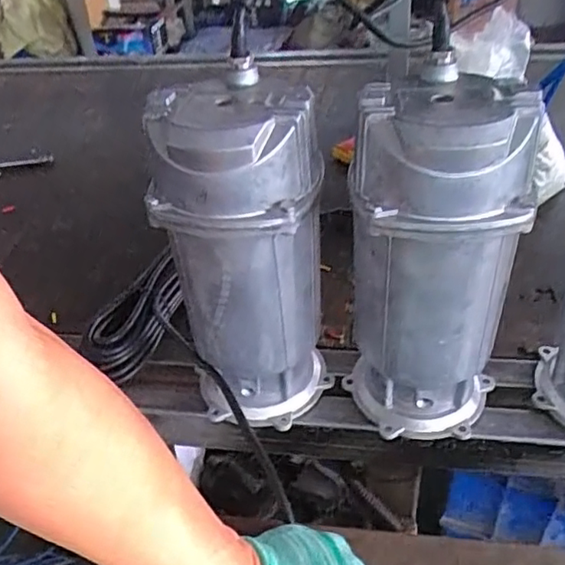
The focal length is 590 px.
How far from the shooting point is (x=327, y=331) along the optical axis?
2.160 ft

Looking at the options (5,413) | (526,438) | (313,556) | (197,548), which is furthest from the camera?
(526,438)

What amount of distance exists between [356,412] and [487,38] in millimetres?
493

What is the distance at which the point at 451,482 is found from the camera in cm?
102.3

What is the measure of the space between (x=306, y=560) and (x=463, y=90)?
336 mm

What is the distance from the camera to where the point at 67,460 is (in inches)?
9.89

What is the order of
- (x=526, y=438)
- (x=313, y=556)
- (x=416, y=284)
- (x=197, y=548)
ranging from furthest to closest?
1. (x=526, y=438)
2. (x=416, y=284)
3. (x=313, y=556)
4. (x=197, y=548)

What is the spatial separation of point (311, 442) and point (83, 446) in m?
0.356

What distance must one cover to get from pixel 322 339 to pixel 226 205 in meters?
0.283

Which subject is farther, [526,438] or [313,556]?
[526,438]

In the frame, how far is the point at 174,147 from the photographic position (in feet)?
1.312

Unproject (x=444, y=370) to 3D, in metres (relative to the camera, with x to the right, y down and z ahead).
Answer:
(0.133, 0.072, 0.484)

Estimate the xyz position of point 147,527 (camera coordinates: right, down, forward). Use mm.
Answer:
(-66, 119, 288)

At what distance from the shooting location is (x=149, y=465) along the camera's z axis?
295 millimetres

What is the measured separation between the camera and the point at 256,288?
1.481 feet

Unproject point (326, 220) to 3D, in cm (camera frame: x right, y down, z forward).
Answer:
(6.3, -8.8, 84.5)

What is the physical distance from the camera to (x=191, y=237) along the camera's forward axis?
43.0cm

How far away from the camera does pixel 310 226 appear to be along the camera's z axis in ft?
1.467

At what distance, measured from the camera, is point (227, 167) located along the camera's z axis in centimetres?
39.5

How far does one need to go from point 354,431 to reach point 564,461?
0.628 ft

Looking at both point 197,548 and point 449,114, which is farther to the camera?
point 449,114

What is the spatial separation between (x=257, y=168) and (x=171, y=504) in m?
0.213
